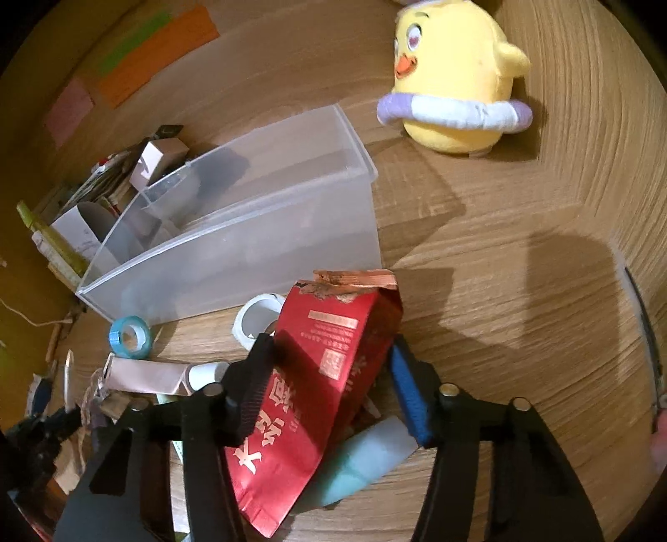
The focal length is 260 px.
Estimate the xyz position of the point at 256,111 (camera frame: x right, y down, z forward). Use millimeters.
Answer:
(-99, -228, 293)

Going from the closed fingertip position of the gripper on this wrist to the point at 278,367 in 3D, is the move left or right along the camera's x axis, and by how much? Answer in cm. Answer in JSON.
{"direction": "left", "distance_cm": 2.4}

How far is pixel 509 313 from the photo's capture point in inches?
4.80

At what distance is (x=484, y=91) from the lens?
5.52 inches

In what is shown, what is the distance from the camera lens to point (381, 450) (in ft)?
0.300

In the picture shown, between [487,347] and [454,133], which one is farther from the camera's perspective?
[454,133]

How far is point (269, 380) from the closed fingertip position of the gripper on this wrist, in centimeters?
3.7

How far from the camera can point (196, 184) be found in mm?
255

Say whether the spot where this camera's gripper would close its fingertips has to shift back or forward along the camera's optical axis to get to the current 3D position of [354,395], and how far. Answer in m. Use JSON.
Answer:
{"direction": "back", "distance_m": 0.037}

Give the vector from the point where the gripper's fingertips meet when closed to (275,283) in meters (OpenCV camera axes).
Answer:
(-0.036, -0.032, 0.038)

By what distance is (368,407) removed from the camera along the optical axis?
0.106m

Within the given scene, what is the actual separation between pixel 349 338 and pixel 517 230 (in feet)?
0.514

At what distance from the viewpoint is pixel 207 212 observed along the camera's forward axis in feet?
0.942

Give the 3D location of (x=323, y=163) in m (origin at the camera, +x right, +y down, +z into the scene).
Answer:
(-0.006, -0.120, 0.254)

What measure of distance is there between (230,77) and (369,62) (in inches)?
7.26

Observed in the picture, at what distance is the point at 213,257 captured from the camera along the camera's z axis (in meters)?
0.139

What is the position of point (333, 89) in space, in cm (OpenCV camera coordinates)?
(0.6, -24.8, 27.6)

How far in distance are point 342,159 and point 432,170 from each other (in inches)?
3.71

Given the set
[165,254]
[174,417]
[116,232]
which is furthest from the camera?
[116,232]

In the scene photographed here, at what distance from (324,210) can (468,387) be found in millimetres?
115

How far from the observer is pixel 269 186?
0.269 m

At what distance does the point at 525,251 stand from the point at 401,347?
12.2 centimetres

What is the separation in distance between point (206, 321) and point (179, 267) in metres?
0.060

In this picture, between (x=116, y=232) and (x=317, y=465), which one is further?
(x=116, y=232)

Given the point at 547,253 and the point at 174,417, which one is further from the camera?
the point at 547,253

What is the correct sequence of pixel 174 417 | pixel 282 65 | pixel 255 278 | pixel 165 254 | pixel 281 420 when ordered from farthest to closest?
1. pixel 282 65
2. pixel 255 278
3. pixel 165 254
4. pixel 281 420
5. pixel 174 417

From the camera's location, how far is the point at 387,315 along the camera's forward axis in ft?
0.342
